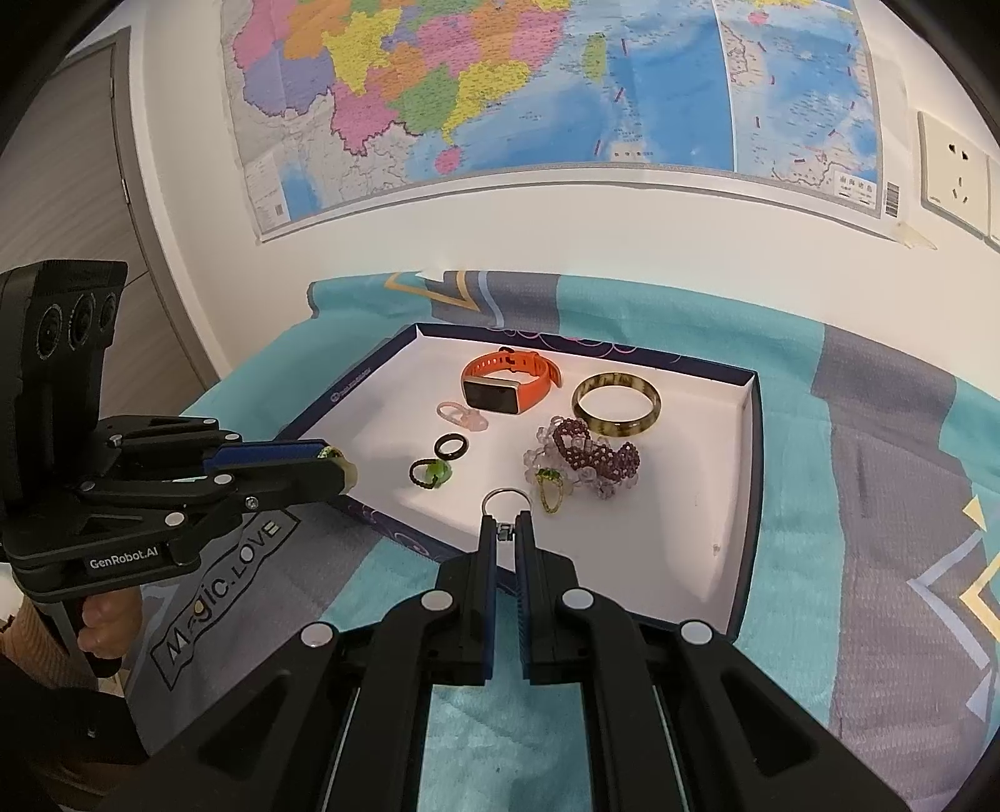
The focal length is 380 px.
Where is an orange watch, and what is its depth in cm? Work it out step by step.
Location: (484, 393)
Endpoints: (462, 380), (561, 380)
Apparent size = 561 - 462 = 99 px
Physical size ~ 7.3 cm
Depth = focal length * physical size / apparent size = 380 * 7.3 / 99 = 28.0 cm
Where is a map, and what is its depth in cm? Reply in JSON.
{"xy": [345, 128], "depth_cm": 34.3}
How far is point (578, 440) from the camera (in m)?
0.23
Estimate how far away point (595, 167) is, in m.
0.27
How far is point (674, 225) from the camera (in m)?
0.27
